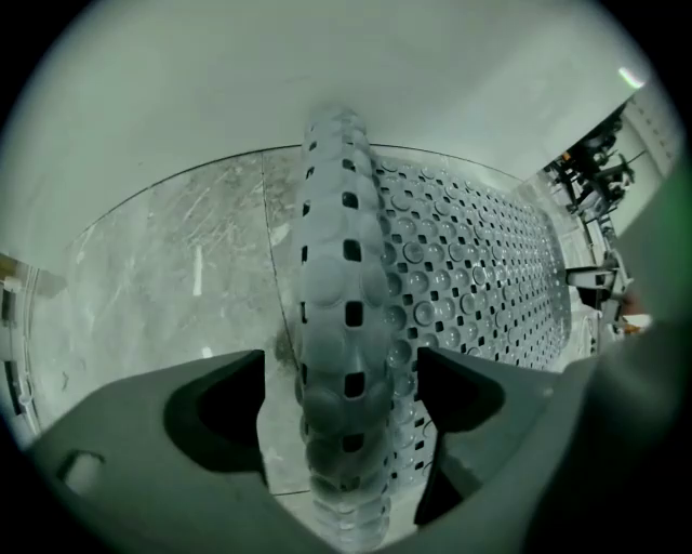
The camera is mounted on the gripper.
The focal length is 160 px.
Input: If I'm looking through this camera, how far away is the point at x=222, y=155?
A: 3 inches
B: 6 inches
Output: B
Input: i need the depth for the point at x=222, y=351
A: 2 inches
B: 5 inches
Output: B
Input: Can you estimate how far the point at x=222, y=155 is from the point at x=222, y=351?
A: 16 inches
B: 9 inches
C: 29 inches
D: 53 inches
Output: B
